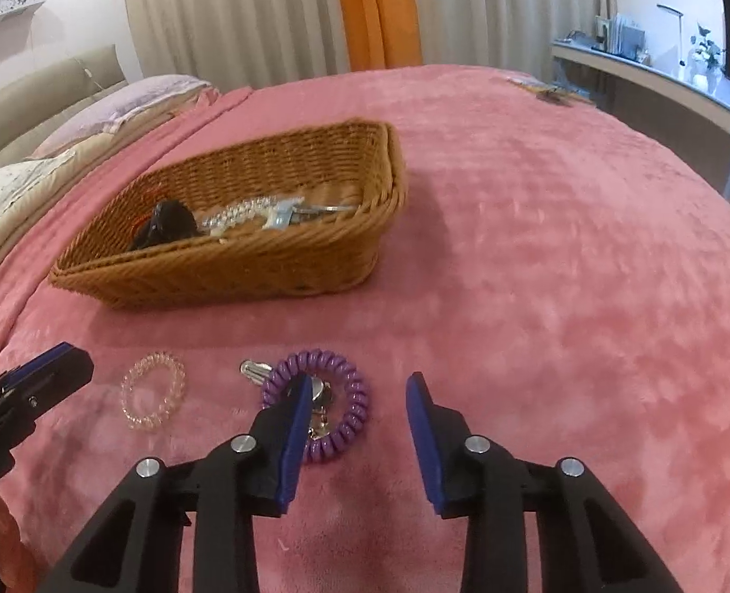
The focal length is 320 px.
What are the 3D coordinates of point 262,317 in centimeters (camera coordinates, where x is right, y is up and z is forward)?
(-6.2, -1.2, 18.9)

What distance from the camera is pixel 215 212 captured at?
292 mm

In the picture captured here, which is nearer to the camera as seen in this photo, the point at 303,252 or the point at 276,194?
the point at 303,252

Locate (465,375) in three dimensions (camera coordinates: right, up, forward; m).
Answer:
(0.047, -0.037, 0.144)

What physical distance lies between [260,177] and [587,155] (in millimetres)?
403

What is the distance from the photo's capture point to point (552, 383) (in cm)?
13.2

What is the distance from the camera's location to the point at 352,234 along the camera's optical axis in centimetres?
13.8

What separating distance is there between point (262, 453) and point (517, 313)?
0.147 metres

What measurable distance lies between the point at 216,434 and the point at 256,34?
209.4 centimetres

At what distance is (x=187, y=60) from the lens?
142.9 centimetres

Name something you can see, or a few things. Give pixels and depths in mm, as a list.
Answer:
- purple spiral coil [334, 413]: 140 mm
- silver clip [253, 370]: 162 mm

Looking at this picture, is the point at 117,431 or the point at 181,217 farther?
the point at 181,217

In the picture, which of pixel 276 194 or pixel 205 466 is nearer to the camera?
pixel 205 466

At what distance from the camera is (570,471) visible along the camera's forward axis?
60 millimetres

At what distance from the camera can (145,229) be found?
22.6 centimetres

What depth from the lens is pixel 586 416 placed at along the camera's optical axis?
0.116m

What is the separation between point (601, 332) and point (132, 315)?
32.3 cm

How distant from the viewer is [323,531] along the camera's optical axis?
0.333 feet
